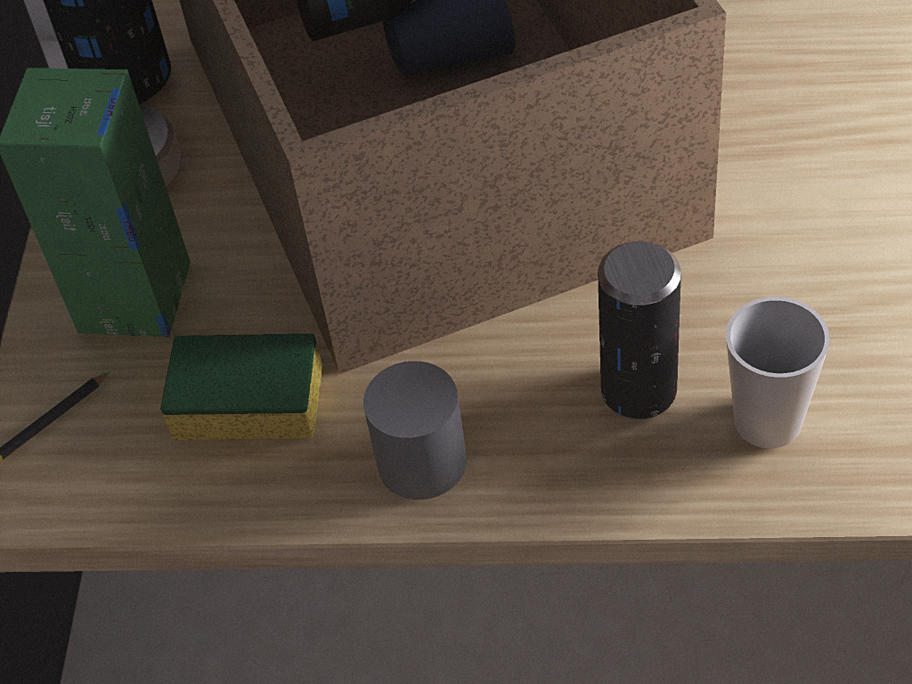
Query: please estimate depth for the sponge near (242, 386)
A. 45 inches B. 23 inches
Result: A.
Query: I want to know how far the cup near (774, 349) is from the camera.
A. 43 inches B. 22 inches
Result: A.
Query: Would you say the box near (96, 199) or the point at (515, 17) is farther from the camera?
A. the point at (515, 17) B. the box near (96, 199)
Result: A.
